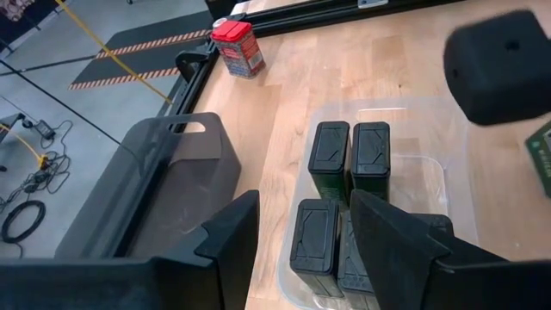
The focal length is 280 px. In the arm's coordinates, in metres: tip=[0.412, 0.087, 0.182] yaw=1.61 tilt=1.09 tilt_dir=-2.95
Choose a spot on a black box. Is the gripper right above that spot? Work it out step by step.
Black box: at (314, 250)
Going straight down, the gripper lands at: (336, 284)
Gap right in the picture: about -0.013 m
Gap up in the picture: about 0.025 m
Picture right, in the arm's axes = (cos(yaw), sin(yaw)) = (cos(1.61), sin(1.61)) = (-0.039, 0.999)
Picture up, in the arm's axes = (-sin(yaw), cos(yaw)) = (-0.999, -0.039)
Move = gap right * picture right + gap up * picture up = -0.013 * (-0.039, 0.999) + 0.025 * (-0.999, -0.039) = (-0.024, -0.014) m
New position = tip + move = (0.412, 0.087) + (-0.024, -0.014) = (0.388, 0.073) m
Distance to move = sqrt((-0.024)^2 + (-0.014)^2) = 0.028 m
Lined up (within 0.02 m)? 0.028 >= 0.02, so no
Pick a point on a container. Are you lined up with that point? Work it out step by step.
Container: at (427, 121)
Going straight down, the gripper lands at: (336, 284)
Gap right in the picture: about 0.127 m
Gap up in the picture: about 0.198 m
Picture right, in the arm's axes = (cos(yaw), sin(yaw)) = (cos(1.61), sin(1.61)) = (-0.039, 0.999)
Picture up, in the arm's axes = (-sin(yaw), cos(yaw)) = (-0.999, -0.039)
Move = gap right * picture right + gap up * picture up = 0.127 * (-0.039, 0.999) + 0.198 * (-0.999, -0.039) = (-0.203, 0.119) m
New position = tip + move = (0.412, 0.087) + (-0.203, 0.119) = (0.209, 0.206) m
Distance to move = sqrt((-0.203)^2 + 0.119^2) = 0.235 m
Lined up (within 0.02 m)? 0.235 >= 0.02, so no
